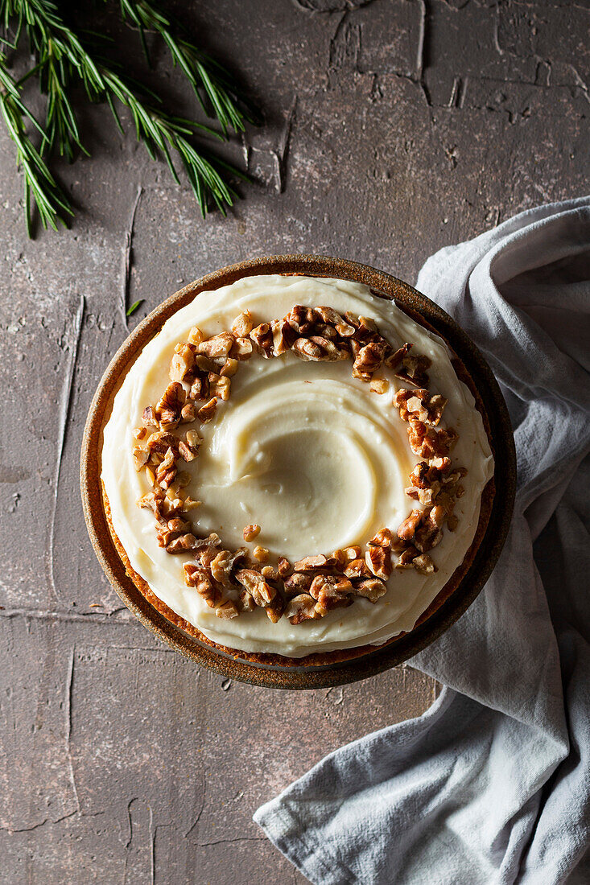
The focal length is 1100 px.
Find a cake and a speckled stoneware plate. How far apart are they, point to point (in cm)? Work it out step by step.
Cake: at (295, 468), depth ≈ 61.1 cm
Speckled stoneware plate: at (442, 602), depth ≈ 63.1 cm
Difference in the image plane ≈ 11.5 cm
Depth difference = 63.1 - 61.1 = 2.0 cm
Distance = √(difference in the image plane² + depth difference²) = √(11.5² + 2.0²) = 11.7 cm
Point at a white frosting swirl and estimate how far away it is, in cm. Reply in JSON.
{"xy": [296, 463], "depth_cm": 61.1}
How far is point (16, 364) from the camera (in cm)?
79.1
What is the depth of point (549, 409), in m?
0.749
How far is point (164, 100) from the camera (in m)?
0.782
